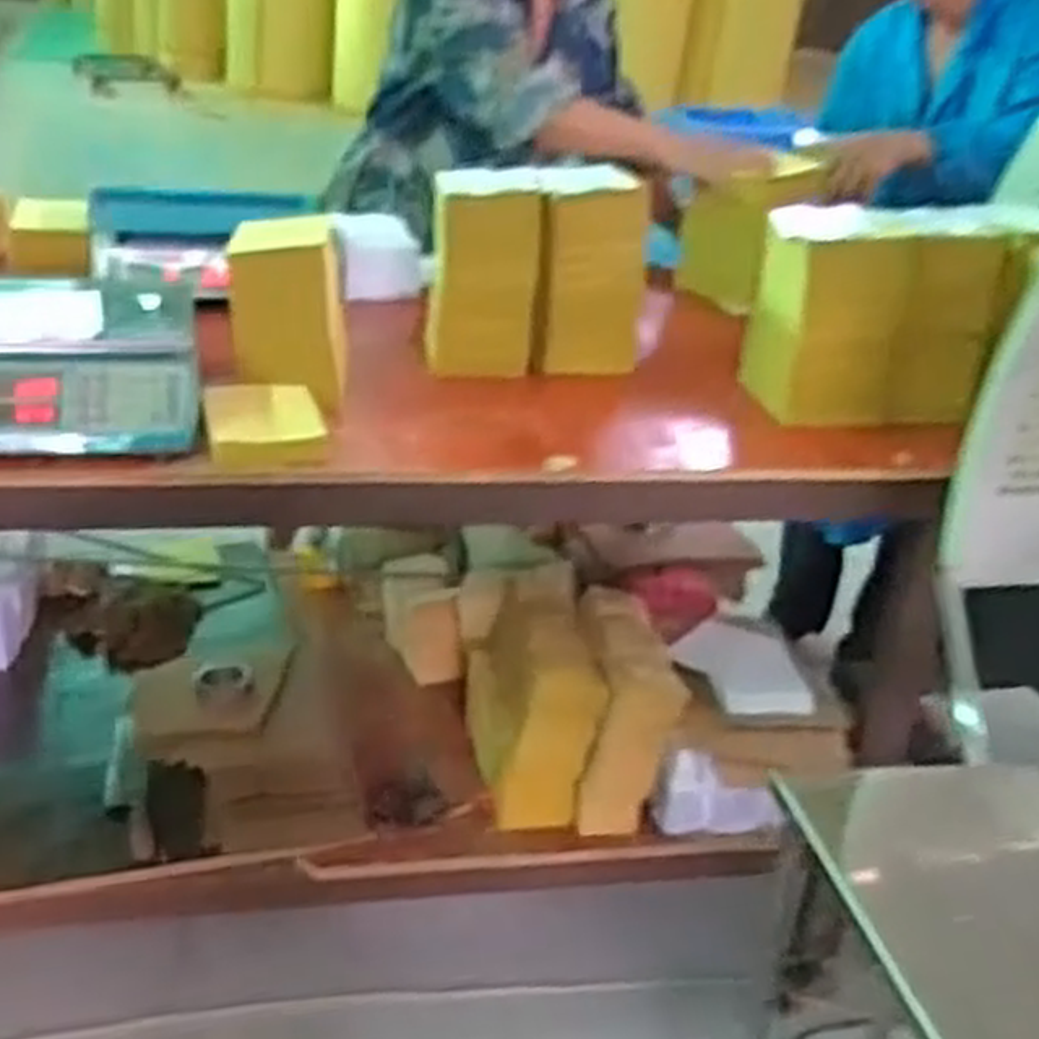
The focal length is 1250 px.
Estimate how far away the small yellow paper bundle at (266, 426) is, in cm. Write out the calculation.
Edge pixels: (204, 425), (328, 425)
Physical size ≈ 13.3 cm
Size in pixels = 328 − 204 = 124 px
Depth = focal length × physical size ÷ size in pixels = 1250 × 13.3 ÷ 124 = 134.1 cm
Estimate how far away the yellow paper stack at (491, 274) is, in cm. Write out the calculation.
Edge pixels: (492, 169), (476, 379)
Physical size ≈ 26.3 cm
Size in pixels = √((492 − 476)² + (379 − 169)²) = 211 px
Depth = focal length × physical size ÷ size in pixels = 1250 × 26.3 ÷ 211 = 155.8 cm
